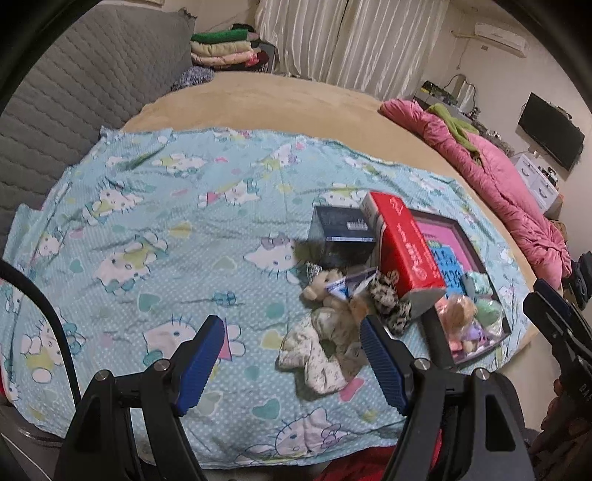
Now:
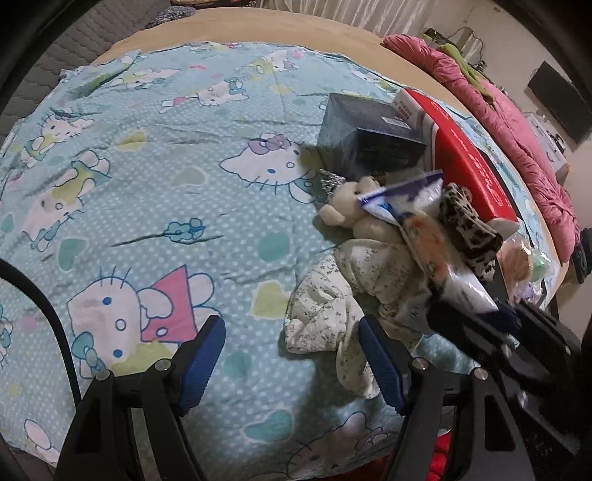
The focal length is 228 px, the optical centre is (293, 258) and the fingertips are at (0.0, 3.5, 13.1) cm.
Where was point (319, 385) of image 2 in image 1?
[296, 387]
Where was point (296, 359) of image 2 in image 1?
[284, 371]
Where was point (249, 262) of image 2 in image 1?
[261, 319]
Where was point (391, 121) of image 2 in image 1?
[353, 225]
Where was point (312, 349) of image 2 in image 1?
[292, 365]
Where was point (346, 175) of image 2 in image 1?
[324, 263]
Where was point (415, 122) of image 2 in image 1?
[372, 222]
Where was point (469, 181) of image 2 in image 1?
[400, 265]
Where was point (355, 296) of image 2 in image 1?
[320, 340]
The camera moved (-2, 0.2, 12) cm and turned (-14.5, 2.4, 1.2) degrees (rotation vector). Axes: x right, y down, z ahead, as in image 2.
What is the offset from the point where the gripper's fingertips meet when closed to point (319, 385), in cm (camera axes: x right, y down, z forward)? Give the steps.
Match in image 1: (296, 387)
Lens distortion: too large to triangulate
Depth by eye: about 12.1 cm
Right of the camera: about 1.5 cm
Down from the camera: about 7.6 cm
From the fingertips = (right, down, depth) - fingertips = (1.5, 7.6, 12.1) - (0.0, 3.5, 13.1) = (1.5, 4.1, -1.0) cm
If I closed now, would that point be between the fingertips? no
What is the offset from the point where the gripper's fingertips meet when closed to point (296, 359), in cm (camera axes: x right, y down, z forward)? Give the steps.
Match in image 1: (284, 371)
Lens distortion: too large to triangulate
Depth by eye: about 12.6 cm
Right of the camera: about 0.1 cm
Down from the camera: about 6.0 cm
From the fingertips = (right, down, depth) - fingertips = (0.1, 6.0, 12.6) - (0.0, 3.5, 13.1) = (0.1, 2.5, -0.5) cm
If I closed now, would that point be between the fingertips? no
